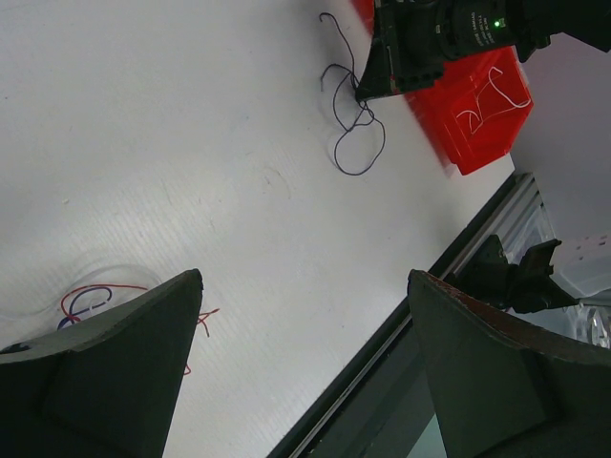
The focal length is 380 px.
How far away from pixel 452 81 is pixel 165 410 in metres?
0.539

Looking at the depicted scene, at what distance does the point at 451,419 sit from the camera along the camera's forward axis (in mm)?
105

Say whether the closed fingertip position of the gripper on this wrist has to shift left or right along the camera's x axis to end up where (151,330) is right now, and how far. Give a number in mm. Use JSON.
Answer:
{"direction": "left", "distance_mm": 41}

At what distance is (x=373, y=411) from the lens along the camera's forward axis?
46.1 cm

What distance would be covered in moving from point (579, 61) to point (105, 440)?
31.17 inches

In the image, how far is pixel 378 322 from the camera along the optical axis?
1.574ft

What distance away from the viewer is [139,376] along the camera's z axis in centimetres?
9.5

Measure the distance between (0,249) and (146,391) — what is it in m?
0.242

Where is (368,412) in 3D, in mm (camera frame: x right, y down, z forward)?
(75, 218, 457)

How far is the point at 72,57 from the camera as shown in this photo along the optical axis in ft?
0.968

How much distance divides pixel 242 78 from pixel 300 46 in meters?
0.094

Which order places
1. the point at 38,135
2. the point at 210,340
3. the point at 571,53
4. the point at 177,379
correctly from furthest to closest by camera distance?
the point at 571,53 → the point at 210,340 → the point at 38,135 → the point at 177,379

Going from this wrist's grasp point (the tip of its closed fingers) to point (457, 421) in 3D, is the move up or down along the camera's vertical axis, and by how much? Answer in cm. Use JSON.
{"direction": "down", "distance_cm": 3.3}

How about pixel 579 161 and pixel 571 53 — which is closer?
pixel 571 53

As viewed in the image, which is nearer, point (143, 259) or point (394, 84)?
point (143, 259)

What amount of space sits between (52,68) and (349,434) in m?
0.466

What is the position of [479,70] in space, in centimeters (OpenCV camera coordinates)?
(23.9, -22.9, 51.5)

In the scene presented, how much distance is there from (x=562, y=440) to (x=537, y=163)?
0.813 m

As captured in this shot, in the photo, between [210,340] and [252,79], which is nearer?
[210,340]

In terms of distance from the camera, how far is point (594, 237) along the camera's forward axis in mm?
444

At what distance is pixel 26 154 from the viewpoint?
0.900 ft

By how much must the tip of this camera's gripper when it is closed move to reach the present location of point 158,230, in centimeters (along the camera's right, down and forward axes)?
(-12.9, -2.1, 17.7)

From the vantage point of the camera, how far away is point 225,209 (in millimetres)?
366

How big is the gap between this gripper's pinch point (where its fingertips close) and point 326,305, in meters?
0.290

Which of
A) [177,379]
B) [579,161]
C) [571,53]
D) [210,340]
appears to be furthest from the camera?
[579,161]

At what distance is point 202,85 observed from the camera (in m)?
0.359

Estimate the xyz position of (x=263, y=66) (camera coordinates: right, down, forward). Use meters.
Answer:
(-0.047, -0.181, 0.400)
